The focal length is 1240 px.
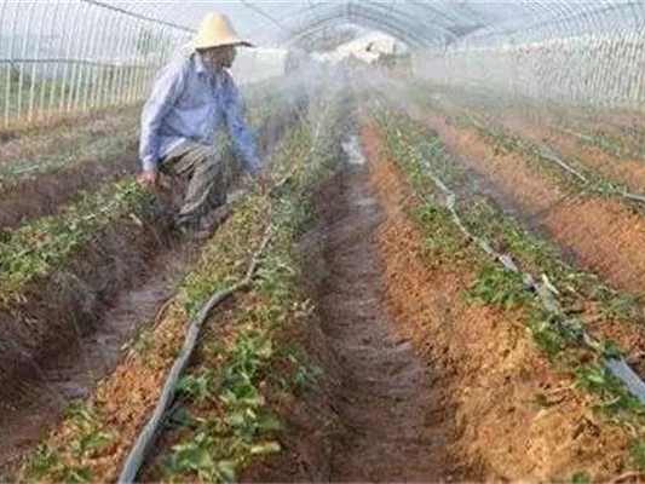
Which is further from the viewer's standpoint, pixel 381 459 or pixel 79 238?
pixel 79 238

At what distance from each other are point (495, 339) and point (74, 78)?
54.6 feet

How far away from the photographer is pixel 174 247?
36.7 ft

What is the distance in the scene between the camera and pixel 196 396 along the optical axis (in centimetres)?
534

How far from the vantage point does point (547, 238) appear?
37.8 feet

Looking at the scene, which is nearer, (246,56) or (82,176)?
(82,176)

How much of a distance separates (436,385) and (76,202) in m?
6.26

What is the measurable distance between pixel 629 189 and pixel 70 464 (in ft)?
31.2

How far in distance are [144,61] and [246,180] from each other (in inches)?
544

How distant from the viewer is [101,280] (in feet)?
29.9

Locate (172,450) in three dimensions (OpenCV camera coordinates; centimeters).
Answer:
(-58, 81, 480)

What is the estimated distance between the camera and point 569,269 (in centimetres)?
817

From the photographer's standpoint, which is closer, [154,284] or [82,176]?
[154,284]

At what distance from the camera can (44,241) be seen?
8878 millimetres

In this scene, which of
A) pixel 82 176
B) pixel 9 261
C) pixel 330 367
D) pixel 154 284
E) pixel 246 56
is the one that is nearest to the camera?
pixel 330 367

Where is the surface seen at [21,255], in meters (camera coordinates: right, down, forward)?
(-2.00, 0.09, 8.21)

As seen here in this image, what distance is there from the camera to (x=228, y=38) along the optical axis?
32.2 feet

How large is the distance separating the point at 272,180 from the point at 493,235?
4.11 m

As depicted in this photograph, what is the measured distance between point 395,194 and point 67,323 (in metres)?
6.32

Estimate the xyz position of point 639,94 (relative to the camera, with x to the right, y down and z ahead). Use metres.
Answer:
(6.44, -2.98, 25.12)

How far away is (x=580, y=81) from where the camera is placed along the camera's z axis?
30303 millimetres

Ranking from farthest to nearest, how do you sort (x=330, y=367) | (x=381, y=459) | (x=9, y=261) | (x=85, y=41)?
(x=85, y=41) > (x=9, y=261) > (x=330, y=367) > (x=381, y=459)

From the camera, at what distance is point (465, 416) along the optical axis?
19.8 ft
